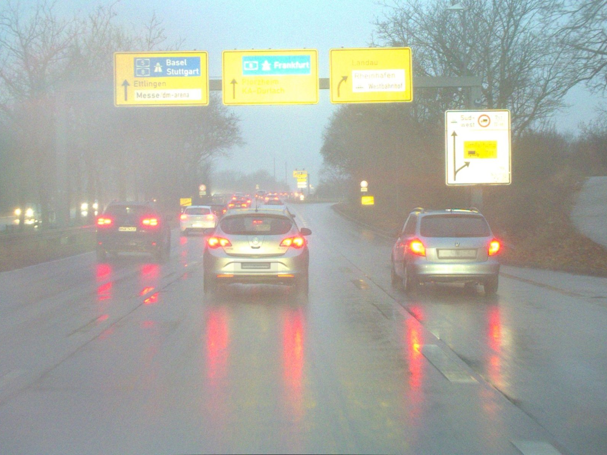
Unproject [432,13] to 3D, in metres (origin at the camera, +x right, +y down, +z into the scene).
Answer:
(4.65, -7.67, 46.98)

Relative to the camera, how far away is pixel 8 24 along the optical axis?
152 feet

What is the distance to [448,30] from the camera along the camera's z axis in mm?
47056

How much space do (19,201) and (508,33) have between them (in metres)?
18.7

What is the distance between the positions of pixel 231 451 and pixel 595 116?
17.8 metres

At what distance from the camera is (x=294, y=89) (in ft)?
155

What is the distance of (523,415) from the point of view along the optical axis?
1854 inches

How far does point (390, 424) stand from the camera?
1870 inches

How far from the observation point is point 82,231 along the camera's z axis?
4716 centimetres

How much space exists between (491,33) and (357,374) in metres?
13.2

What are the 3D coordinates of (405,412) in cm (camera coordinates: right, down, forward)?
(372, 669, 4745)

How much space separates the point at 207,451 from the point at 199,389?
224cm

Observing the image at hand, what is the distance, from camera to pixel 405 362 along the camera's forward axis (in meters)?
47.6

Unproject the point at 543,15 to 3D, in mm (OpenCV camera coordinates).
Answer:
(8611, -7567, 46827)

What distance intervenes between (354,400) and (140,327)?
8234mm

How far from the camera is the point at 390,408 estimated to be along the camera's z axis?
4750 centimetres

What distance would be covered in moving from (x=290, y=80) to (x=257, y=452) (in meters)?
13.5

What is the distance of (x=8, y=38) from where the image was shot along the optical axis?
1822 inches
